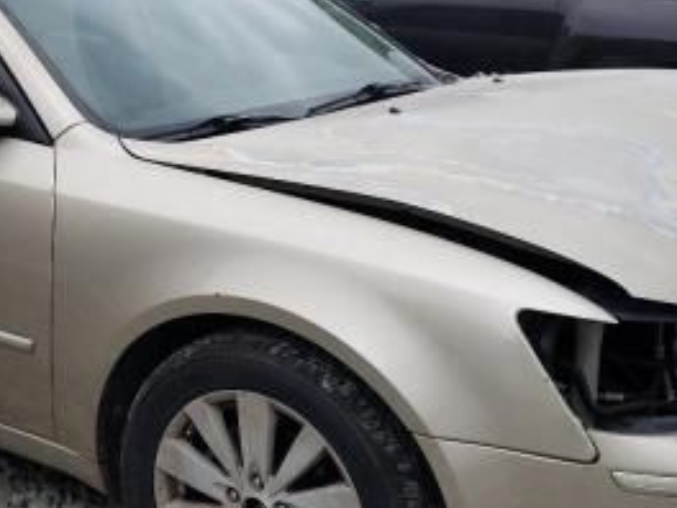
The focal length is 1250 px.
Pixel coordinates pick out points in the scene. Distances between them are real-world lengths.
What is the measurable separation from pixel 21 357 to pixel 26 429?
0.19 m

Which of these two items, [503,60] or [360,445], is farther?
[503,60]

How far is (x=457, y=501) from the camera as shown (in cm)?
226

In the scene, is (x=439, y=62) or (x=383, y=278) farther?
(x=439, y=62)

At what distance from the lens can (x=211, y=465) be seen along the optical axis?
2.53 metres

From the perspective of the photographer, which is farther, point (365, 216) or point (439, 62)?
point (439, 62)

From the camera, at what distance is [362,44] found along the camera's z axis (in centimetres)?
362

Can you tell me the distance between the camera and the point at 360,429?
7.56ft

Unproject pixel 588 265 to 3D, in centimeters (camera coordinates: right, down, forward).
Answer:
(42, 2, 219)

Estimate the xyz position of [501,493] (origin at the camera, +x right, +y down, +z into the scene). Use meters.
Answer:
(0.28, 0.42, 2.22)

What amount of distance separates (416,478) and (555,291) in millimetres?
424

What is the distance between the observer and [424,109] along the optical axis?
3.06 m

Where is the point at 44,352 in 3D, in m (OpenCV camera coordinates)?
(-0.65, 0.22, 2.72)

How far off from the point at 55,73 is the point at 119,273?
0.55 m

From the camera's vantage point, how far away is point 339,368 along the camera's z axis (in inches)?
92.5

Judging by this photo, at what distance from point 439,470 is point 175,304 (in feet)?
2.03

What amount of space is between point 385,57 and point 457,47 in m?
1.83

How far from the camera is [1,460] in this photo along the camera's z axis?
11.5ft

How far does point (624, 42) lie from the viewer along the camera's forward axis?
498cm

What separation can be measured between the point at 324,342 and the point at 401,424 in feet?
0.67

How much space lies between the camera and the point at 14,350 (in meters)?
2.77
